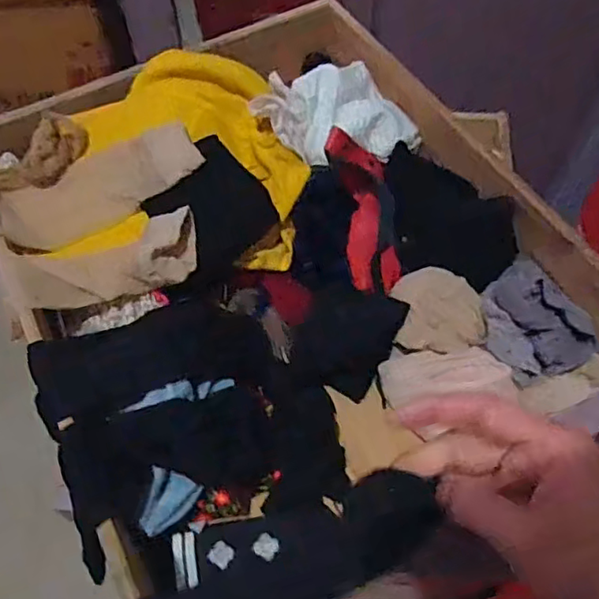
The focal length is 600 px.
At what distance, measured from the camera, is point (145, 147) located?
486mm

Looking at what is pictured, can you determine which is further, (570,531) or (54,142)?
(54,142)

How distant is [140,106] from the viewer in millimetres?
518

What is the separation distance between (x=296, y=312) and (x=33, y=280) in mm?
202

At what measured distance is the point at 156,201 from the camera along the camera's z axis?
47.3 cm

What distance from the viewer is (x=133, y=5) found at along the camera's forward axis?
82.7 cm

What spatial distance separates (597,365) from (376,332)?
0.547ft

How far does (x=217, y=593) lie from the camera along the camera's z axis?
391 mm

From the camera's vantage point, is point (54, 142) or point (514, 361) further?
point (54, 142)

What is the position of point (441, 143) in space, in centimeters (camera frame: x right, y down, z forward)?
(11.9, -12.7, 53.0)

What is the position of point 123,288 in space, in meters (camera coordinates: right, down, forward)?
(-0.133, -0.005, 0.449)

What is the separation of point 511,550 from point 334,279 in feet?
0.944

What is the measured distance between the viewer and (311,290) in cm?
49.8

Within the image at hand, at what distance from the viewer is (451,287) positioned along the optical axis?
0.478 m

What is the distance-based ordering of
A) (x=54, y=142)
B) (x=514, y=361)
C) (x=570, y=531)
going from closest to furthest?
(x=570, y=531) → (x=514, y=361) → (x=54, y=142)

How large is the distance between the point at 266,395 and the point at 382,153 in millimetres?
236

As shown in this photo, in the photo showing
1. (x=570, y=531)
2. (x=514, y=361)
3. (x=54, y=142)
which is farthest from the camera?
(x=54, y=142)

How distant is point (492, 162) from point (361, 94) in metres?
0.137

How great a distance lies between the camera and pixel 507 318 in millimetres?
455

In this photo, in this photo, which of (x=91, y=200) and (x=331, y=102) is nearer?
(x=91, y=200)

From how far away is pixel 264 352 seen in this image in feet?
1.555

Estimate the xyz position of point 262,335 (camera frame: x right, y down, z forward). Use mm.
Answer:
(-30, 32, 479)

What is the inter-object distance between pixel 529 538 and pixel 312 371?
250 mm
